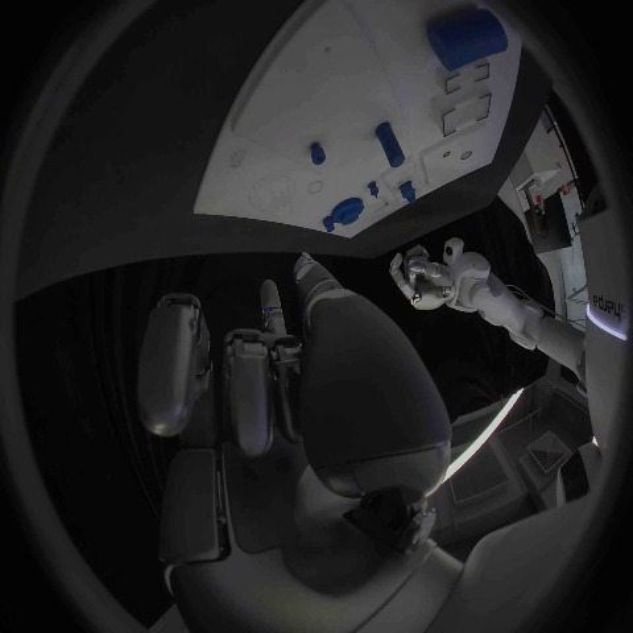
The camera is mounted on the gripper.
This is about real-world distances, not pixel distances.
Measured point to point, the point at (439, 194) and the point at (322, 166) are 35.4 cm apart.
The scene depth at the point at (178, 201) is 15.6 cm.
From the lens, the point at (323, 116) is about 11.4 cm away.
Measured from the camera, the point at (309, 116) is 11.2 cm away.
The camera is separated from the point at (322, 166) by 17.3 cm.
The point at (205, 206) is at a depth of 17.9 cm.
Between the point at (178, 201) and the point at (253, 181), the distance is 9.3 cm.
